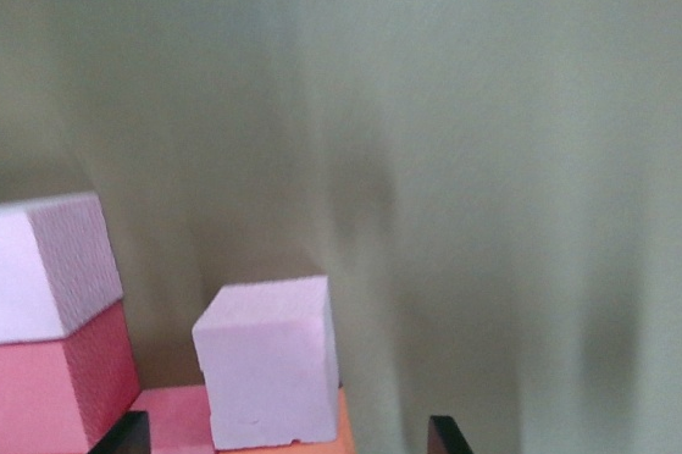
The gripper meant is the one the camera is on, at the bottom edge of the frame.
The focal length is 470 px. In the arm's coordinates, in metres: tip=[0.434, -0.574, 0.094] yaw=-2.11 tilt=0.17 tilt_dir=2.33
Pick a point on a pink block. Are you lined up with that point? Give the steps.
Pink block: at (262, 336)
Where the gripper would land: (301, 375)
Gap right in the image ≈ -0.016 m
Gap up in the image ≈ 0.019 m
Image right, in the arm's axes = (cos(yaw), sin(yaw)) = (cos(-2.11), sin(-2.11)) = (-0.513, -0.858)
Image up, in the arm's axes = (-sin(yaw), cos(yaw)) = (0.858, -0.513)
Move = gap right × image right + gap up × image up = -0.016 × (-0.513, -0.858) + 0.019 × (0.858, -0.513) = (0.025, 0.004) m
Target = tip + move = (0.434, -0.574) + (0.025, 0.004) = (0.459, -0.570) m
Length of the move = √(0.025² + 0.004²) = 0.025 m
Lined up (within 0.02 m)? 0.025 ≥ 0.02, so no
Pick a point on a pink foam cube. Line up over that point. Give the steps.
Pink foam cube: at (32, 397)
Where the gripper would land: (301, 375)
Gap right in the image ≈ -0.126 m
Gap up in the image ≈ -0.013 m
Image right, in the arm's axes = (cos(yaw), sin(yaw)) = (cos(-2.11), sin(-2.11)) = (-0.513, -0.858)
Image up, in the arm's axes = (-sin(yaw), cos(yaw)) = (0.858, -0.513)
Move = gap right × image right + gap up × image up = -0.126 × (-0.513, -0.858) + (-0.013) × (0.858, -0.513) = (0.053, 0.115) m
Target = tip + move = (0.434, -0.574) + (0.053, 0.115) = (0.487, -0.459) m
Length of the move = √(0.053² + 0.115²) = 0.127 m
Lined up to begin with (within 0.02 m)? 0.127 ≥ 0.02, so no
